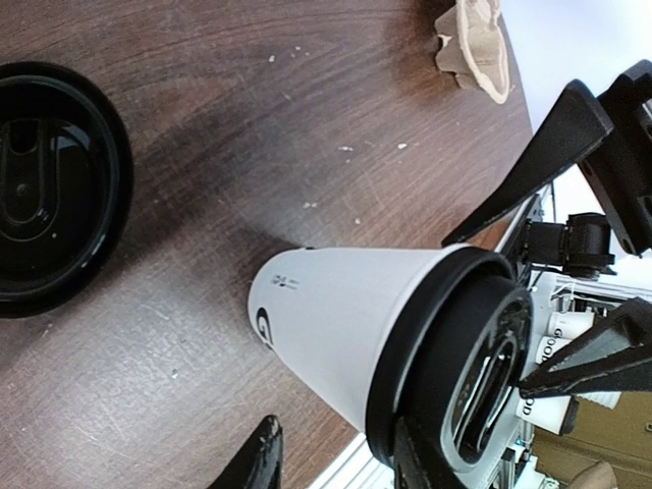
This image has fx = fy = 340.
Input: Is the surface at (x=372, y=427) less than 70 mm out from the lens? (Y/N)
Output: N.
Input: Is the surface at (x=67, y=47) at a shallower depth than the surface at (x=380, y=132)? (Y/N)
Output: Y.
Input: How far from the camera would you say the surface at (x=623, y=139) is? Reply in plain English.
Output: Approximately 99 mm.
Input: How far do you reckon the surface at (x=612, y=132) is from the surface at (x=380, y=132)? Reply in plain English.
Output: About 164 mm, straight-line.
